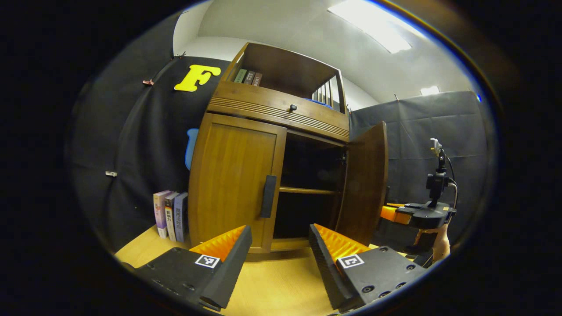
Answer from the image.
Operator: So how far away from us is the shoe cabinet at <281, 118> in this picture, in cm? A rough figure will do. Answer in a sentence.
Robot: From the viewpoint of this photo, the shoe cabinet at <281, 118> is 46 cm away.
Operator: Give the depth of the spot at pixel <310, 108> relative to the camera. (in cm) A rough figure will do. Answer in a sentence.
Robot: The camera is separated from the spot at pixel <310, 108> by 50 cm.
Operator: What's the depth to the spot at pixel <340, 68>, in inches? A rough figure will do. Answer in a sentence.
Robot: Along the camera's viewing axis, the spot at pixel <340, 68> is 69 in out.
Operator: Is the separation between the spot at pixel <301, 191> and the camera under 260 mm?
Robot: No.
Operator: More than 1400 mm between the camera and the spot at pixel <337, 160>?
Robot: No.
